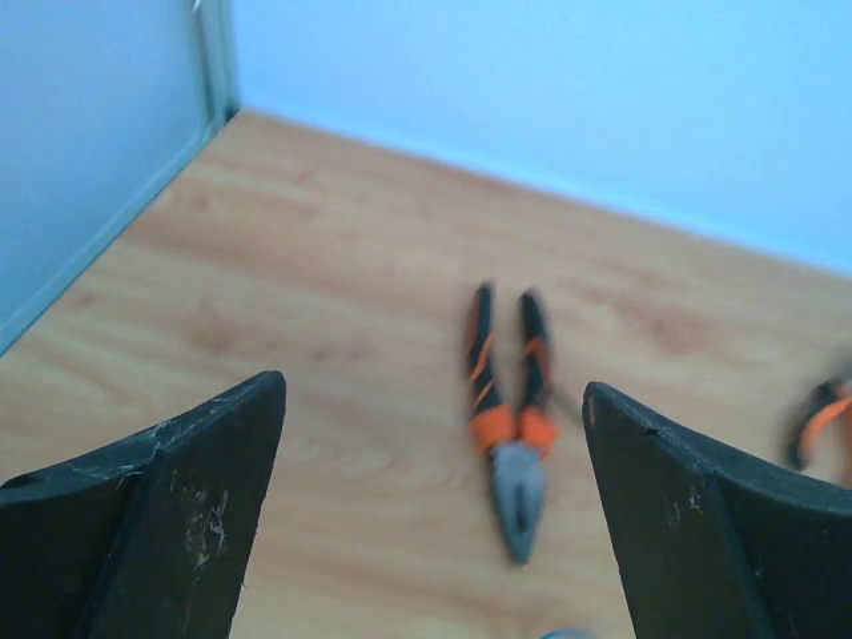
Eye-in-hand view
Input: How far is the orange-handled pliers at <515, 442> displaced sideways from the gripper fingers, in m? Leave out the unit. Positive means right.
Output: 0.049
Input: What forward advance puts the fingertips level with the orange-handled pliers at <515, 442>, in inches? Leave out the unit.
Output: 2.7
